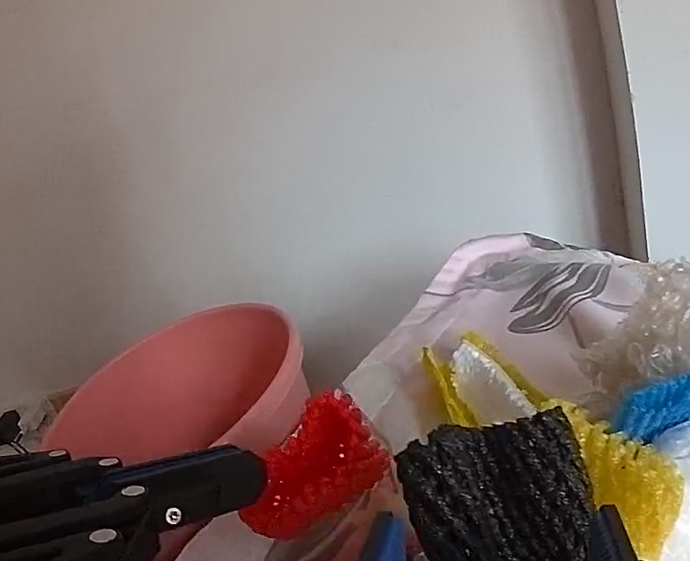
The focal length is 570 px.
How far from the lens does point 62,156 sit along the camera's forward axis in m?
0.807

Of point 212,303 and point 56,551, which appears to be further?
point 212,303

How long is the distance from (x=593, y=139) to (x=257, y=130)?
44.6 cm

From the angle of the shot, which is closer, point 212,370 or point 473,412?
point 473,412

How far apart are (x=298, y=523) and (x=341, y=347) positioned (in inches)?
27.98

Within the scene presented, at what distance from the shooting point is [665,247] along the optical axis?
616 millimetres

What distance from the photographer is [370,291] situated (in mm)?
835

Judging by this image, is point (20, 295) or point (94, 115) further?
point (20, 295)

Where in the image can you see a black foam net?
(513, 554)

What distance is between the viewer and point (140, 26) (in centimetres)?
70.7

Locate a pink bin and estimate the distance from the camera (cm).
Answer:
(190, 379), 49.4 cm

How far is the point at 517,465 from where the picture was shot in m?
0.151

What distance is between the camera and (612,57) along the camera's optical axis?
58.7 centimetres

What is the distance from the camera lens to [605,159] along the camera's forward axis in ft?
2.272

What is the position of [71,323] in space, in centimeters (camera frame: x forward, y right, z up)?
(94.1, -50.0, -5.5)

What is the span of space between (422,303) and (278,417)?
150 millimetres

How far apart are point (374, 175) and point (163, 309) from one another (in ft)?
1.330

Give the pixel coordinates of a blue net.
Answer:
(684,391)

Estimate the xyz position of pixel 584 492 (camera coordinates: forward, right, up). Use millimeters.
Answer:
(146, 69, -61)

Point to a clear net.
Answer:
(676, 325)

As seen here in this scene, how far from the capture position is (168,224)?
2.738ft
